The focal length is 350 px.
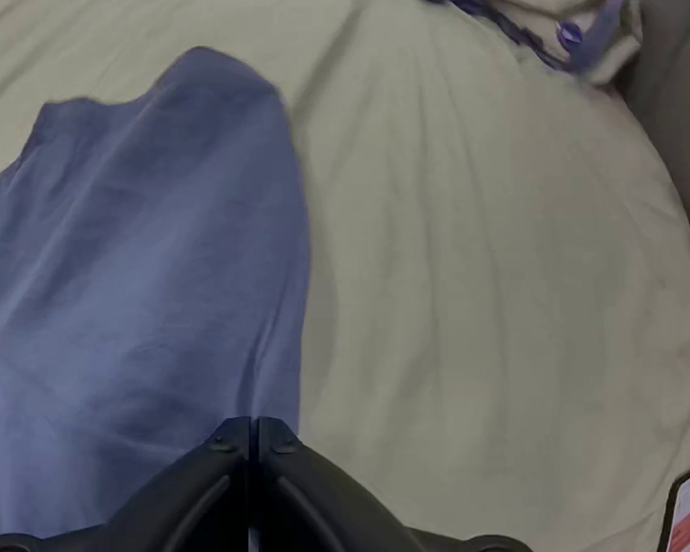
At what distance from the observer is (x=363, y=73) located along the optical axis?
0.22 meters

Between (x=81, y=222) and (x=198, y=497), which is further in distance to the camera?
(x=81, y=222)

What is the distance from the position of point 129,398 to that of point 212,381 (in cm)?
3.3

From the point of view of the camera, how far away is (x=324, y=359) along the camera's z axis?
0.13 m

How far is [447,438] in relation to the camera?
5.27 inches

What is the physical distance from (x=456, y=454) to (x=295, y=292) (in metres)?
0.10

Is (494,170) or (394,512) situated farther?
(494,170)

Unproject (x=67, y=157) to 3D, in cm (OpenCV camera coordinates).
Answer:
(-15.0, -7.0, 14.2)

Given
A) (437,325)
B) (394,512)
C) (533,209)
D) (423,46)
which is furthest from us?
(423,46)

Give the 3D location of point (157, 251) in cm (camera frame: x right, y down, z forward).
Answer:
(-8.0, -1.1, 13.3)

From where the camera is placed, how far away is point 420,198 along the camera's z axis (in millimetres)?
182

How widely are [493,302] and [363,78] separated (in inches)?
6.60

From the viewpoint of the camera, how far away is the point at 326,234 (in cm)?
15.7

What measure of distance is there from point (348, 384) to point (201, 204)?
4.03 inches

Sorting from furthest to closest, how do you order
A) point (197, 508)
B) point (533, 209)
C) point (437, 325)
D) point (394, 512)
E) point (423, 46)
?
point (423, 46)
point (533, 209)
point (437, 325)
point (394, 512)
point (197, 508)

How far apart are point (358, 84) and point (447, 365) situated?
18.3 centimetres

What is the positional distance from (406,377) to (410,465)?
0.118 ft

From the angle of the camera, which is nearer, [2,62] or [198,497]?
[198,497]

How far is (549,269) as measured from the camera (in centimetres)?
18.7

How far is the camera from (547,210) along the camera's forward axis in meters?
0.21

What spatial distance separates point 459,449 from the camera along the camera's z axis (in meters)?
0.13

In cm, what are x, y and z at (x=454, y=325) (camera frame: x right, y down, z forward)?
(5.1, 2.2, 15.5)

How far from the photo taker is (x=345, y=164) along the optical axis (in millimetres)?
179
